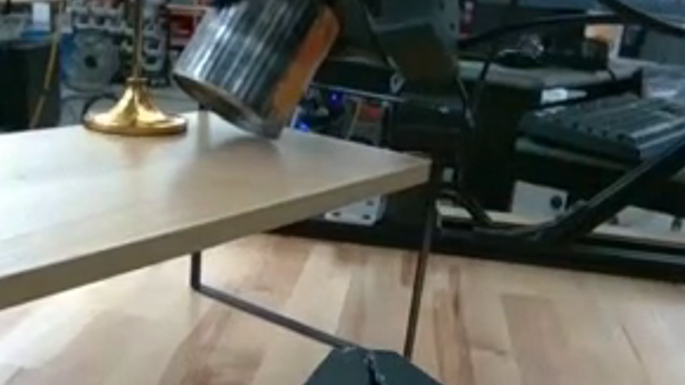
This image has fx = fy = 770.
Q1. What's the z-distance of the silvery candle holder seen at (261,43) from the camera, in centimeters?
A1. 43.5cm

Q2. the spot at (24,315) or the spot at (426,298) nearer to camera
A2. the spot at (24,315)

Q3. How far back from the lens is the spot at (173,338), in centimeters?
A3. 45.5cm

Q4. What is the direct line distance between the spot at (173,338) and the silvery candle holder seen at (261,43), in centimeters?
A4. 18.2cm

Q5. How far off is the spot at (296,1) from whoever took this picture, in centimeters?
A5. 43.9cm

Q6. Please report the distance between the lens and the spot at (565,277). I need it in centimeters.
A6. 63.7cm

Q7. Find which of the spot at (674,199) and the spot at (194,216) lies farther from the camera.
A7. the spot at (674,199)

